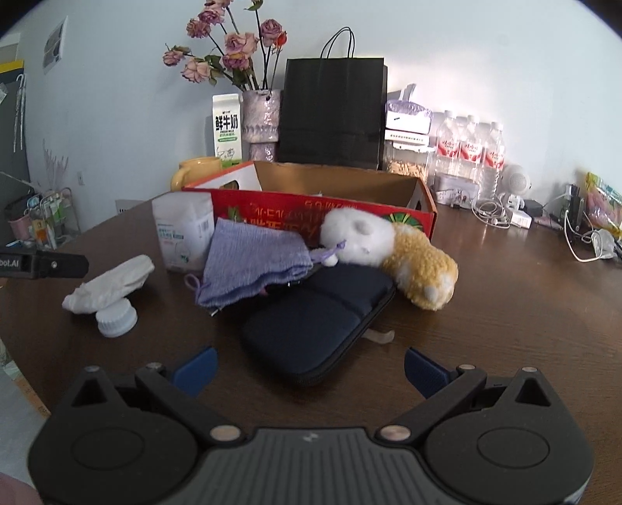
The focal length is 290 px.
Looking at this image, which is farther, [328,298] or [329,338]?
[328,298]

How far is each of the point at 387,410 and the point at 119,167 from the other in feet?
4.76

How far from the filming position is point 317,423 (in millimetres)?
163

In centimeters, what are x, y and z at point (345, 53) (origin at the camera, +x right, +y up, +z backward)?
(8.9, 60.3, -59.0)

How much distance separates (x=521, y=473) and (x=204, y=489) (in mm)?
58

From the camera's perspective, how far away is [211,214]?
0.28m

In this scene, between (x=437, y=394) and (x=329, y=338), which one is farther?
(x=329, y=338)

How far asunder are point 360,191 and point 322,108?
27.5 centimetres

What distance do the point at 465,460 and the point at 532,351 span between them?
245 millimetres

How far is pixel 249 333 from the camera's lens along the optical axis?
19.4cm

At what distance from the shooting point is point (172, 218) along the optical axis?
265 millimetres

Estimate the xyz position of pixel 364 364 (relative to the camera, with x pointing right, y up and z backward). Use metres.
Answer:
(0.039, -0.062, -0.204)

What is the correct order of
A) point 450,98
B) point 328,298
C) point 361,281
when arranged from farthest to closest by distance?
1. point 450,98
2. point 361,281
3. point 328,298

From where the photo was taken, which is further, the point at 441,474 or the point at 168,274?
the point at 168,274

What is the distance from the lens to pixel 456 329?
23.7 centimetres

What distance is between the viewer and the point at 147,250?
35.3 centimetres

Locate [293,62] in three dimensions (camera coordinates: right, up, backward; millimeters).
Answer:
(-46, 545, -570)

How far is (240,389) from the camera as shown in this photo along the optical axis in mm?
182

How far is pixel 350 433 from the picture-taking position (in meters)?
0.06

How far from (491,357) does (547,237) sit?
49.9cm

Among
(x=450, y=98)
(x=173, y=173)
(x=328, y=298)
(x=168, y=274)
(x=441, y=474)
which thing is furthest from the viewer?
(x=173, y=173)

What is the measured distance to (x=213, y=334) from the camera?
0.739 feet

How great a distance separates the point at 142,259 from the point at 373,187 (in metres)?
0.40
